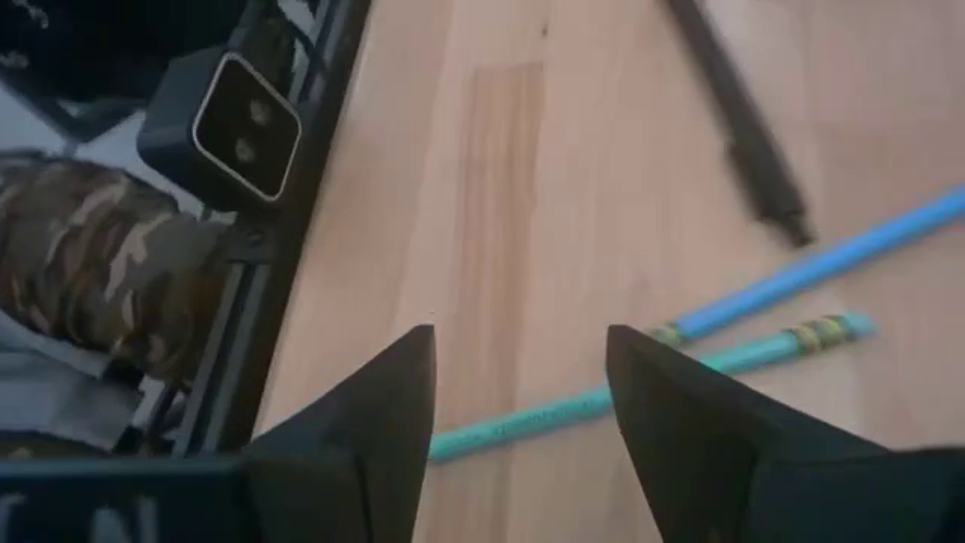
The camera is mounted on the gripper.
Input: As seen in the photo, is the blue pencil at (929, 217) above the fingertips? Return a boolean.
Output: True.
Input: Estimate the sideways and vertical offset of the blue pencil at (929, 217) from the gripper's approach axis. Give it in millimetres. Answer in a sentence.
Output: To line the gripper up with the blue pencil at (929, 217) in its own frame, it should move 118 millimetres right and 22 millimetres up.
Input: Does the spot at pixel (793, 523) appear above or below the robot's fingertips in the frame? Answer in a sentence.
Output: The spot at pixel (793, 523) appears below the robot's fingertips in the frame.
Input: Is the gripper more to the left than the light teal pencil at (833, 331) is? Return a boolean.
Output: True
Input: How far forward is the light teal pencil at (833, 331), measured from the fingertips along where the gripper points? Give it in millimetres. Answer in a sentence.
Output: The light teal pencil at (833, 331) lies ahead of the gripper tips, along the gripper axis, by 24 millimetres.
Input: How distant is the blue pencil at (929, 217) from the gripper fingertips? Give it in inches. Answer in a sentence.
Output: From the end effector fingertips to the blue pencil at (929, 217) it is 5.0 inches.
